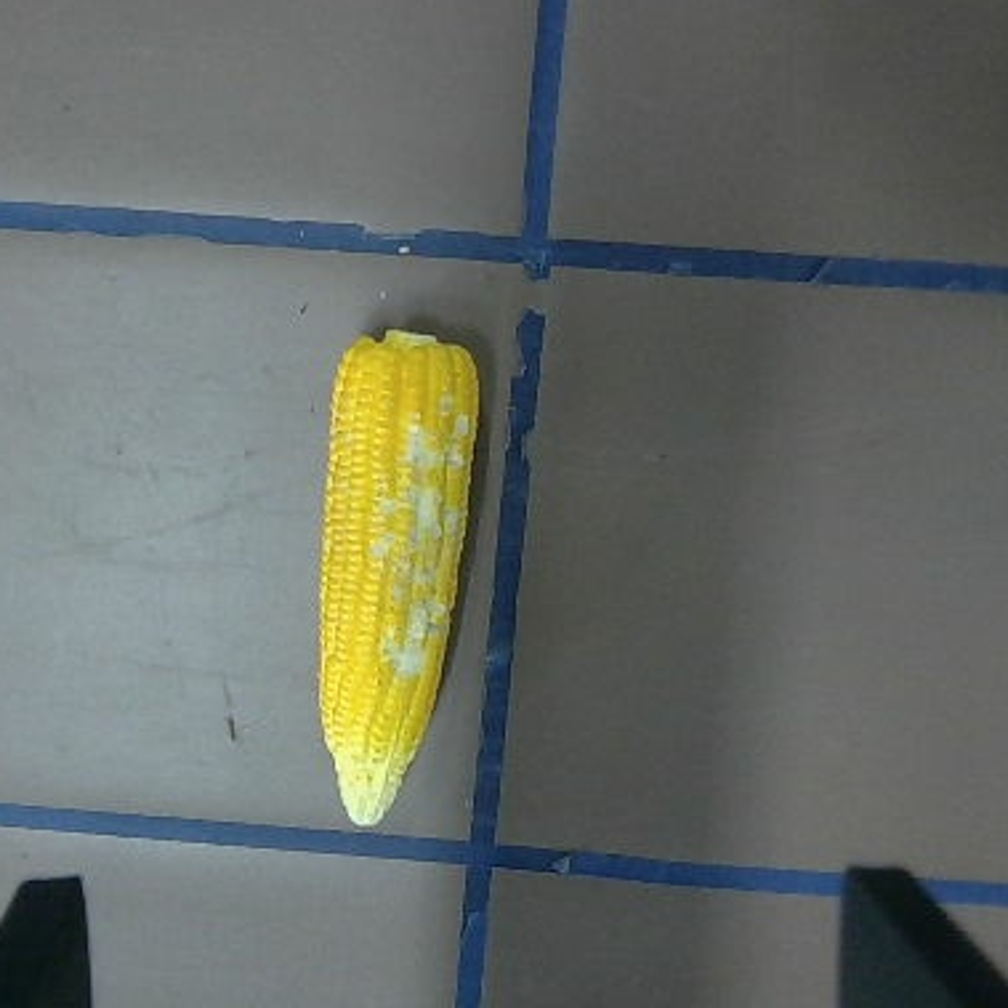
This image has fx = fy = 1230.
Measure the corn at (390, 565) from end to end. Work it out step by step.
True span ≈ 18.6 cm
Edge pixels: (367, 825), (411, 333)
Span in pixels = √((411 − 367)² + (825 − 333)²) = 494 px
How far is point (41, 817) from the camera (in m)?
0.504
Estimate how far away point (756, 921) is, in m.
0.498
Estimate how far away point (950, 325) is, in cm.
45.2
